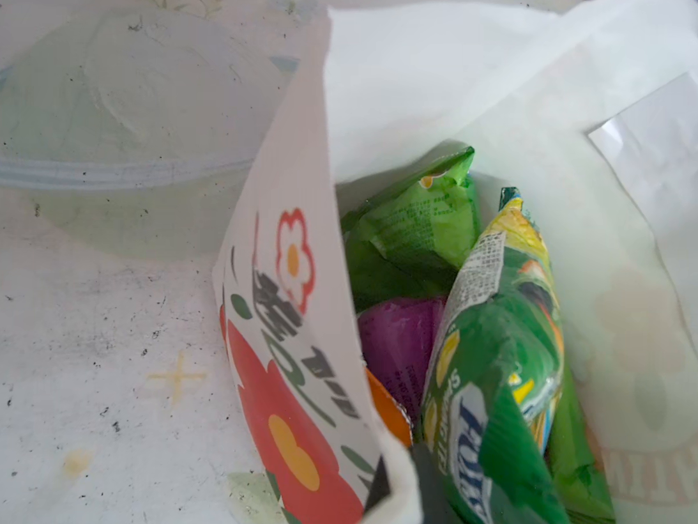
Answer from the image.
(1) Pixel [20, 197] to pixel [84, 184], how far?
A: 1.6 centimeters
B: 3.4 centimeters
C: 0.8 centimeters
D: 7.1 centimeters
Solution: B
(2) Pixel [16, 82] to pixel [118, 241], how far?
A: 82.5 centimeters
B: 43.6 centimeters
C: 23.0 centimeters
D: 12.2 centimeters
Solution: D
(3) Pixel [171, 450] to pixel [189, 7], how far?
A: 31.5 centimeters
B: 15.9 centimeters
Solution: A
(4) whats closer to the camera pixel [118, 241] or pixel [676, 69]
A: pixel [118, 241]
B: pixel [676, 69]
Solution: B
